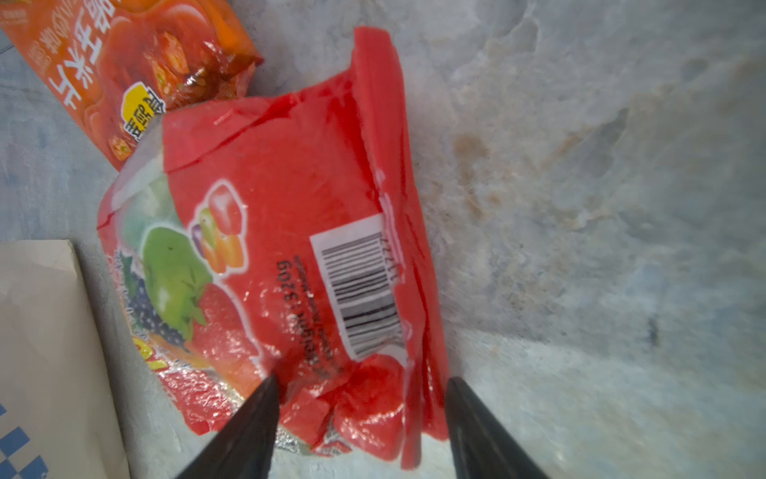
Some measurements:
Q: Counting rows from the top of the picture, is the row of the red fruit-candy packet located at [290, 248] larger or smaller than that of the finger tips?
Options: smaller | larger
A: smaller
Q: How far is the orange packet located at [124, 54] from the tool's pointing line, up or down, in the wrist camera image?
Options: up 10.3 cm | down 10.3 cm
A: up 10.3 cm
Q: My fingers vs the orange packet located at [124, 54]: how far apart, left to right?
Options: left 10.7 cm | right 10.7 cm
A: left 10.7 cm
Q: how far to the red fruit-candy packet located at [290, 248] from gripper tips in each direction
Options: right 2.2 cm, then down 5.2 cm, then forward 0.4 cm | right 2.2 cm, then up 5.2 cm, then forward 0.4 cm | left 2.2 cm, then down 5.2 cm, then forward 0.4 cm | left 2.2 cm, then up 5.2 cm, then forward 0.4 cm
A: left 2.2 cm, then up 5.2 cm, then forward 0.4 cm
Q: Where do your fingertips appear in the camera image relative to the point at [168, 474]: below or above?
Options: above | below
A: above
